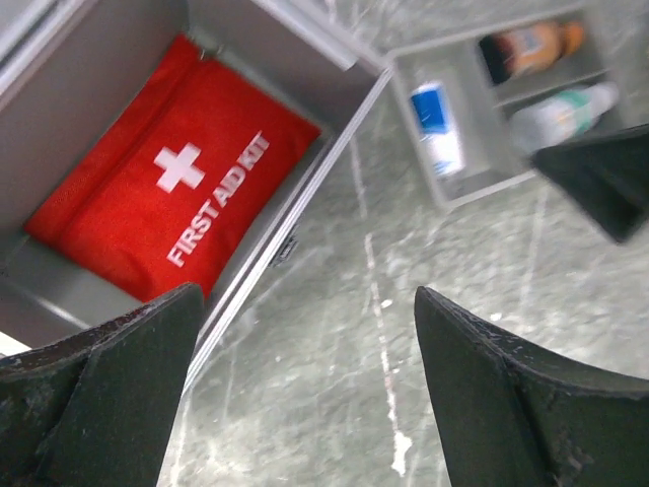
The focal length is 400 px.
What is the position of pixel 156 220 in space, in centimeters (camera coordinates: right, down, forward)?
(-11.9, -1.8, 28.3)

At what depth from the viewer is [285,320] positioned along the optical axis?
33.3 cm

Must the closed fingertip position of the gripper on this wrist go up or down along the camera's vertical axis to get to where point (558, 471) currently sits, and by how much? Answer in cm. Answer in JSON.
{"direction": "down", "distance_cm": 1.7}

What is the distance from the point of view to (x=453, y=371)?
105 mm

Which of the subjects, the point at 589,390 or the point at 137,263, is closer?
the point at 589,390

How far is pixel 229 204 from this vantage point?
0.957 ft

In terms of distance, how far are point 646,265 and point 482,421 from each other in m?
0.461

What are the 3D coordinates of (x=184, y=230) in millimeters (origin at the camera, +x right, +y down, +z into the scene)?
(-100, -11, 284)

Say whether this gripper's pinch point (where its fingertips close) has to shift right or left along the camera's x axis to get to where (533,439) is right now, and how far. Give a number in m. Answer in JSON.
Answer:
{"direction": "right", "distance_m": 0.034}

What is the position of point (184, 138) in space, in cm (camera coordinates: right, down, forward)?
(-10.4, -8.0, 29.5)

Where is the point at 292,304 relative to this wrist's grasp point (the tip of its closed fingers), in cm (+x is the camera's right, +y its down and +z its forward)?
(-2.7, 3.1, 18.6)

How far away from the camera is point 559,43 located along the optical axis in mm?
365

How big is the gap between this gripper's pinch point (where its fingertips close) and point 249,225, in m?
0.164

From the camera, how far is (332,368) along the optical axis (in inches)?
13.34

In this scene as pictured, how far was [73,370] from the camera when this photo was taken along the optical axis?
0.076 m

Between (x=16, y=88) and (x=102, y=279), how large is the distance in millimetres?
136

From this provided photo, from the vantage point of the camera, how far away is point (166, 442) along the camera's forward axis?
0.119 m

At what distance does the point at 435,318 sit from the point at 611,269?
396 mm

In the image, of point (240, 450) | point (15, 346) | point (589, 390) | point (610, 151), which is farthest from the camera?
point (240, 450)

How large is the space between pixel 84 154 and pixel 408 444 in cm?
35.5

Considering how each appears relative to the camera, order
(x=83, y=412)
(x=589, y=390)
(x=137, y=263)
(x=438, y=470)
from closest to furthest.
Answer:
(x=589, y=390) < (x=83, y=412) < (x=137, y=263) < (x=438, y=470)

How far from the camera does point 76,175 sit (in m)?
0.285

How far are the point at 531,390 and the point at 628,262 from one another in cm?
45.7

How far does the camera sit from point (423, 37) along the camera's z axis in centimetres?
38.1

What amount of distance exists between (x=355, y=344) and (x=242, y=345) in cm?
9.6

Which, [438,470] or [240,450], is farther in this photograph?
[438,470]
